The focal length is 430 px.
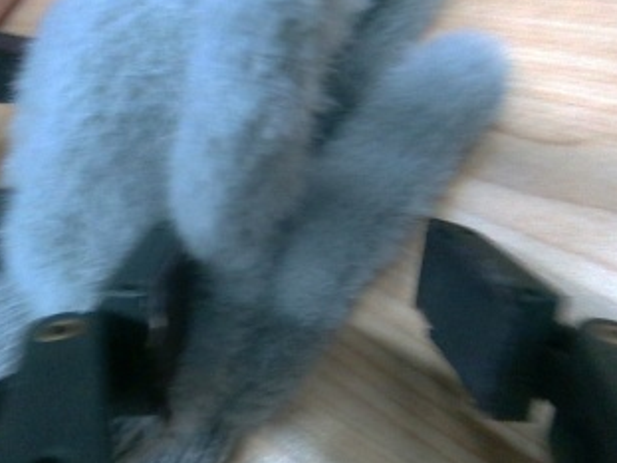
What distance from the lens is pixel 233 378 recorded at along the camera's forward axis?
94mm

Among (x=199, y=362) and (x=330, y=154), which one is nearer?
(x=199, y=362)

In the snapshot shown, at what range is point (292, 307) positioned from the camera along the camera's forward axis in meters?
0.098

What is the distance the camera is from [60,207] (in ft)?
0.318

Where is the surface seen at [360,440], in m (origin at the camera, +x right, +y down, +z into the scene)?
(0.012, 0.049, 0.102)

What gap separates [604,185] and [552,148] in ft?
0.049

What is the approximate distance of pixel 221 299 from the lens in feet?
0.296

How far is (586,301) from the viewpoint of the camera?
0.102 metres

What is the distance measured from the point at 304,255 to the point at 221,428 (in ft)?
0.141

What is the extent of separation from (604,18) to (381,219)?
0.296ft

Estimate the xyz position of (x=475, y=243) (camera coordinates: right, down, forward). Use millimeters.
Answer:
(30, 2, 83)

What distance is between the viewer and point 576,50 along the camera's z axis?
127mm

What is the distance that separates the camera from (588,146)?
116mm

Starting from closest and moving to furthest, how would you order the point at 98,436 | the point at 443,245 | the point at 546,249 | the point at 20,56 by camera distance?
the point at 98,436 → the point at 443,245 → the point at 546,249 → the point at 20,56

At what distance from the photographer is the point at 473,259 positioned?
7.6 centimetres

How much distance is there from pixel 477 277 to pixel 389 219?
0.030 meters

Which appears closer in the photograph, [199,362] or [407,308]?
[199,362]

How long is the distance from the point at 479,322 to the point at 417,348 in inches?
1.43

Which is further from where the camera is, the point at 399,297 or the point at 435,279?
the point at 399,297

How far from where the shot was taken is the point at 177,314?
0.257ft

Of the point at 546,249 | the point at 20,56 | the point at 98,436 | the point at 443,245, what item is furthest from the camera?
the point at 20,56

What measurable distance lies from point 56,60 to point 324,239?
7.7 centimetres

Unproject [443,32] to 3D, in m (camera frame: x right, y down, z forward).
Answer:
(0.042, -0.062, 0.139)
